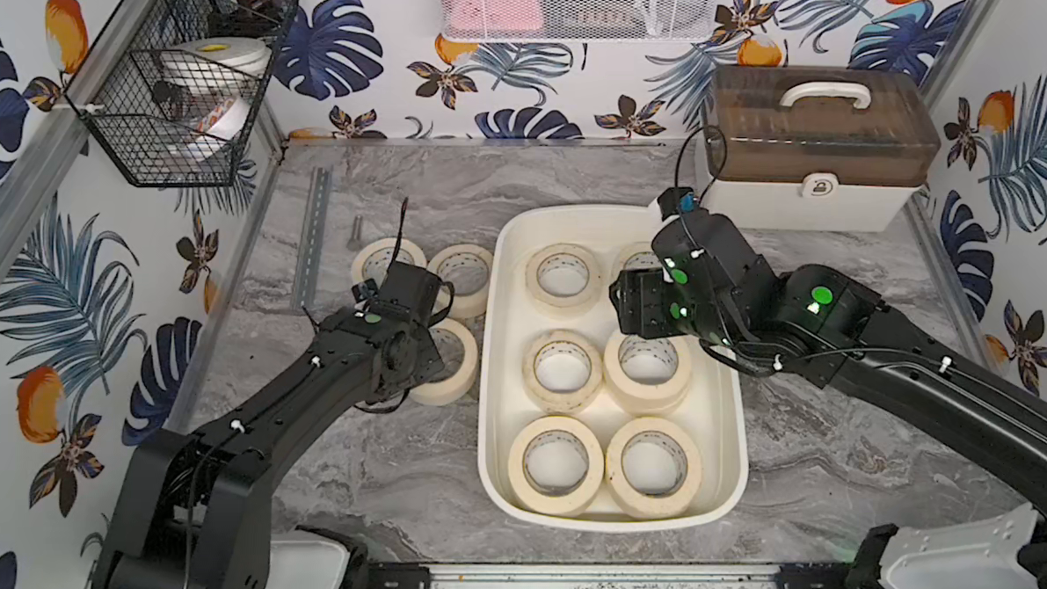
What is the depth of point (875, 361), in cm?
46.5
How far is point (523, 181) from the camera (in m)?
1.18
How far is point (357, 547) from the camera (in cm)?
66.7
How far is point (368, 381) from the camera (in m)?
0.60
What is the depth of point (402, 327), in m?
0.65
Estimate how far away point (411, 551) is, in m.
0.80
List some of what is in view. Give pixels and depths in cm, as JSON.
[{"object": "brown lidded storage box", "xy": [823, 149], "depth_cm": 97.0}, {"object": "black wire basket", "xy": [174, 82], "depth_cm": 82.4}, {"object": "white object in basket", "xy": [203, 81], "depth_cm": 82.2}]
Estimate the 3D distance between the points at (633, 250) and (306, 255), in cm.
53.4
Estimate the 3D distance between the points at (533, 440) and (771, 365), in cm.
40.0
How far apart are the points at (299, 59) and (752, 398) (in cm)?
91.3
